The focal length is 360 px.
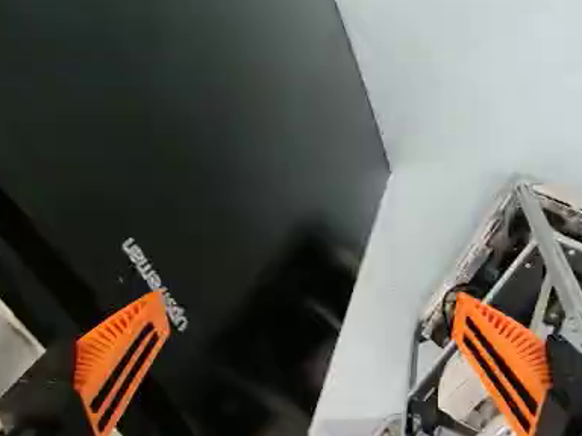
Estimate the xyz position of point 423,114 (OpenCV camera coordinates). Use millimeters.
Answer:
(303, -237, 807)

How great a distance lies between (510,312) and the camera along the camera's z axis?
0.60 metres

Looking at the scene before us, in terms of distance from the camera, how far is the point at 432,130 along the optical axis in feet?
2.68

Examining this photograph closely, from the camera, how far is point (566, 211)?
72.9cm

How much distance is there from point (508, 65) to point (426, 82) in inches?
6.32

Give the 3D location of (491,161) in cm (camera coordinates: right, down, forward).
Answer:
(46.1, -13.1, 80.1)

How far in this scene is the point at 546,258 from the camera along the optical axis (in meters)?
0.53

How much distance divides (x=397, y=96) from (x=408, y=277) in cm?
50.8

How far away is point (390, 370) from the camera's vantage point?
1.20 meters

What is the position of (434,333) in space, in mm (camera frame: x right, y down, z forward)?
(421, 341, 1029)

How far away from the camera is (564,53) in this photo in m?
0.66

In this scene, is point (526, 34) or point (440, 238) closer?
point (526, 34)

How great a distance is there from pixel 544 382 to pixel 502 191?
83.1 centimetres

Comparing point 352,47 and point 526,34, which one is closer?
point 526,34

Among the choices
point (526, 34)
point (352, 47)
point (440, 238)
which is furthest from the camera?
point (440, 238)

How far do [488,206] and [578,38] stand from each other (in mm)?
380

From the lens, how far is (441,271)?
0.98m

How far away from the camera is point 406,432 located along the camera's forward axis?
25.65 inches

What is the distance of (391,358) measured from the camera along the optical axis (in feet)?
3.86

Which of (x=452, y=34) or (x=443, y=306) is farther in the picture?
(x=443, y=306)

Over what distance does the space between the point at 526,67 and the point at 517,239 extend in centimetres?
36.5

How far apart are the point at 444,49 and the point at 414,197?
0.34m

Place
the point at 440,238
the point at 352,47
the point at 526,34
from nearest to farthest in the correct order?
the point at 526,34
the point at 352,47
the point at 440,238
